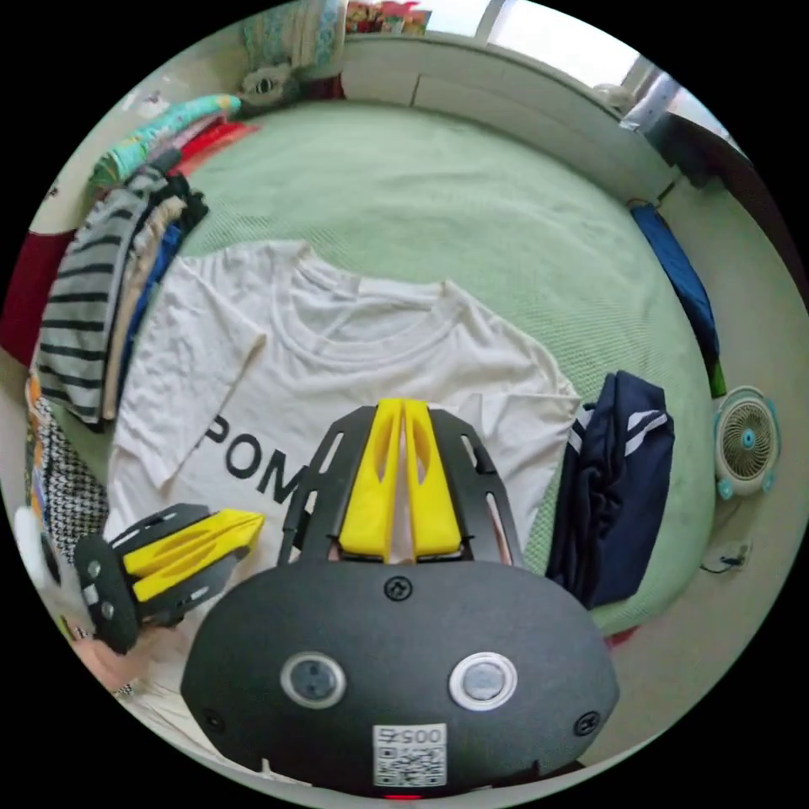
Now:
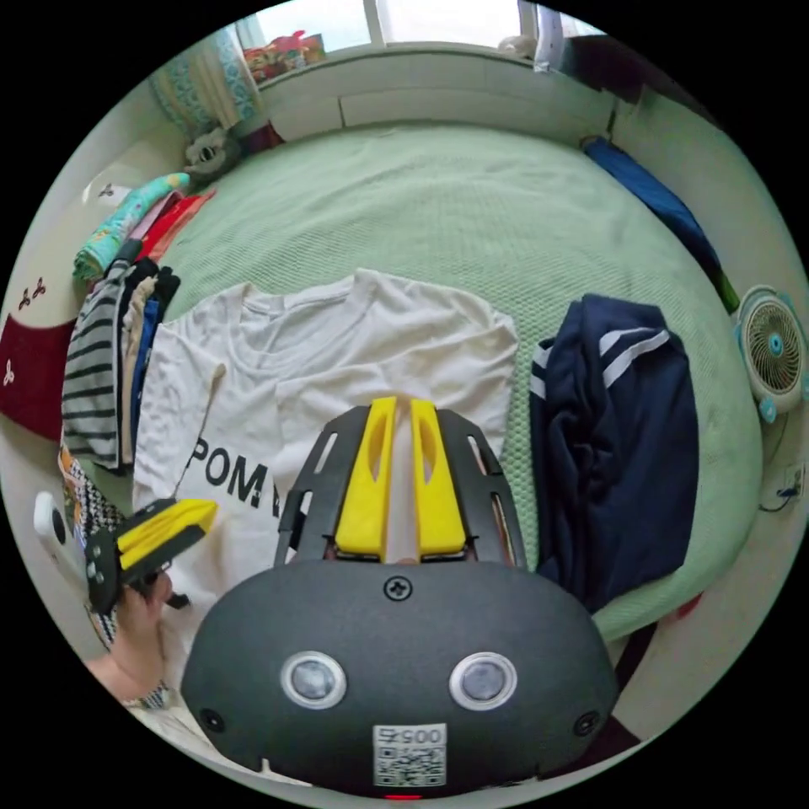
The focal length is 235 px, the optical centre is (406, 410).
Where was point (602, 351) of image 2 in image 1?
[628, 428]
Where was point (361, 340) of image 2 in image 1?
[444, 363]
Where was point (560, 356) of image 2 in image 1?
[598, 422]
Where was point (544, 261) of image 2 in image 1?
[594, 328]
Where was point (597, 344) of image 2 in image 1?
[626, 421]
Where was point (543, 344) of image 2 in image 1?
[585, 406]
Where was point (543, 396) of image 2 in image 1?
[578, 451]
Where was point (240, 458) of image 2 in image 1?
[278, 453]
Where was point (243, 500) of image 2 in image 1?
[279, 502]
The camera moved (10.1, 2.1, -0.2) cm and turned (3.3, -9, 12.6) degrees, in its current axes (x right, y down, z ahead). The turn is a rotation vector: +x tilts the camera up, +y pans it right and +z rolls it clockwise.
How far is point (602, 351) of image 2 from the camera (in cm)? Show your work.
Same point in image 1: (628, 428)
Lens distortion: too large to triangulate
Depth by eye ≈ 14.4 cm
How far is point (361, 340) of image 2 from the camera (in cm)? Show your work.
Same point in image 1: (444, 363)
Lens distortion: small
With the camera's turn undone = (444, 363) rotated by (-3.3, 9, -12.6) degrees = (472, 364)
Parallax in x = 472 − 361 = 111 px
Pixels from centre = 472 − 406 = 66 px
Depth = (focal length × move right − pixels from centre × move ahead) / parallax = (235 × 10.1 − 66 × (-0.2)) / 111 = (2373.5 − (-13.2)) / 111 = 2386.7 / 111 = 21.5 cm
